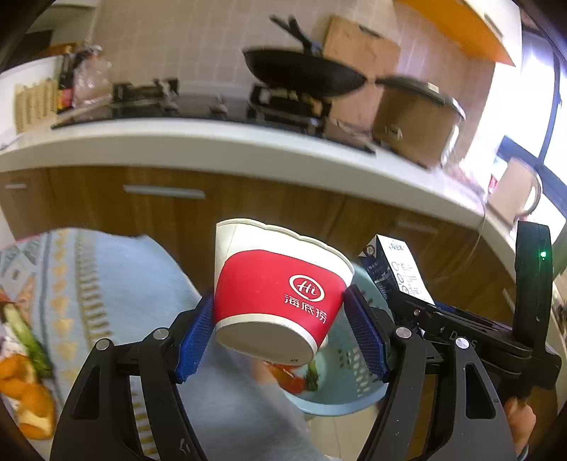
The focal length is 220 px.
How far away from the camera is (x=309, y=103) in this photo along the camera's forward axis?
1.664ft

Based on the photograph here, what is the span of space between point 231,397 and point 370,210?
0.36m

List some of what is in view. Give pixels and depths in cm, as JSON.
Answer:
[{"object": "stove", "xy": [283, 105], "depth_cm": 48.6}, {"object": "white countertop", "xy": [212, 148], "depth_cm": 26.4}]

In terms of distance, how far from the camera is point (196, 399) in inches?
5.13

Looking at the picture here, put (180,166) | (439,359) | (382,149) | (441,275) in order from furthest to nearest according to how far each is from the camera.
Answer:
(441,275), (382,149), (180,166), (439,359)

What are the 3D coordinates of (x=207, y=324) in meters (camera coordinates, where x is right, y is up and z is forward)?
(-0.036, -0.042, 0.091)

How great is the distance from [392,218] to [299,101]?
1.230 feet

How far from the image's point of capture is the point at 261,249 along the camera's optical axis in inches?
4.56

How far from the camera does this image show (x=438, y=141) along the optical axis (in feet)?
1.45

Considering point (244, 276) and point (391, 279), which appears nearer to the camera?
point (244, 276)

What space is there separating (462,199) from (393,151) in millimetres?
240

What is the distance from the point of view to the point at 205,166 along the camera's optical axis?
0.28 m

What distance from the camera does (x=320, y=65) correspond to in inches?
12.93

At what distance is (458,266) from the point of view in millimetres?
512

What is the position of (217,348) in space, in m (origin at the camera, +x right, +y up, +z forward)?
(-0.059, -0.100, 0.167)

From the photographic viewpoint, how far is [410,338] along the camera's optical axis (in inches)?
2.64

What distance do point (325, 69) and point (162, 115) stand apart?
0.32 m

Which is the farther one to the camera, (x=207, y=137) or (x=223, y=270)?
(x=207, y=137)
